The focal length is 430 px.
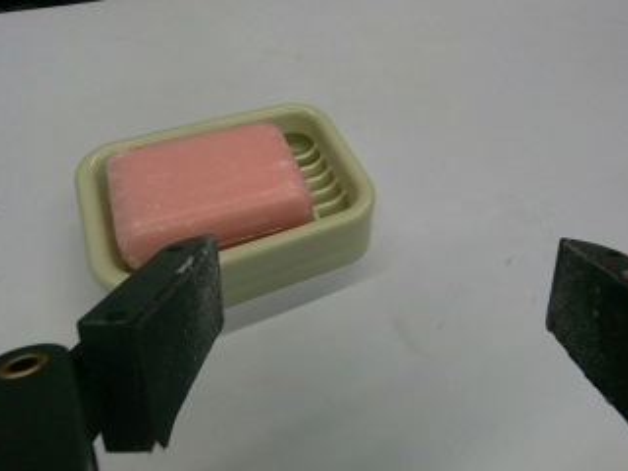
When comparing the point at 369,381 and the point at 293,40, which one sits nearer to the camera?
the point at 369,381

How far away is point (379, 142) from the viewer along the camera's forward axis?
0.26 meters

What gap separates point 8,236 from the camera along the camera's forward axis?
0.692 feet

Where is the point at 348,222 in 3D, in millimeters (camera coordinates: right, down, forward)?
(15, -6, 184)

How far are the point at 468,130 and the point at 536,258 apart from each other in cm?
9.9

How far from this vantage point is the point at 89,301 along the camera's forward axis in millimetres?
193

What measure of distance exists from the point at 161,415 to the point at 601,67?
0.40m

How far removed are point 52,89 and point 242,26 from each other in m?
0.14

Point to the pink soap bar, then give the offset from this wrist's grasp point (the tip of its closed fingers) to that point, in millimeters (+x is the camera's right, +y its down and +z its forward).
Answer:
(207,189), offset (-60, -26, 61)

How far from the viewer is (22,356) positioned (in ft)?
0.21

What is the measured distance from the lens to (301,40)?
0.32 m

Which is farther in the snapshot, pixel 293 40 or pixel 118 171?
pixel 293 40

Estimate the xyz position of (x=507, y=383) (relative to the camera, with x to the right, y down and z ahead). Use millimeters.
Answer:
(83, 63, 176)

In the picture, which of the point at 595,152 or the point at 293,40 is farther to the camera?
the point at 293,40

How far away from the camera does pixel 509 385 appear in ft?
0.58

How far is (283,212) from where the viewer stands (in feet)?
0.58

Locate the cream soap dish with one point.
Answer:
[338,230]

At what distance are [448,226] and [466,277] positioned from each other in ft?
0.10

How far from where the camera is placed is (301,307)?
19.4cm
